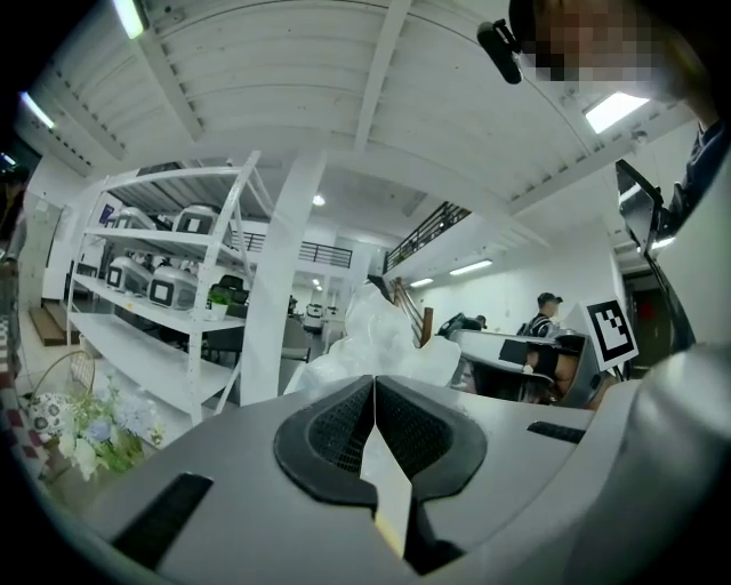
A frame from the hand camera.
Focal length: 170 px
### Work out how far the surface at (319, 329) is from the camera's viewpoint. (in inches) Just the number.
215.3

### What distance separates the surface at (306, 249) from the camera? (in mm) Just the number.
6601

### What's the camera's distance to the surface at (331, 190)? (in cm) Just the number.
529.9

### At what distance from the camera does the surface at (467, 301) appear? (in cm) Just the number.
383.2

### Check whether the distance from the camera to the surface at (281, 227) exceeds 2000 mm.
no

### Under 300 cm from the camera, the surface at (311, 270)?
no

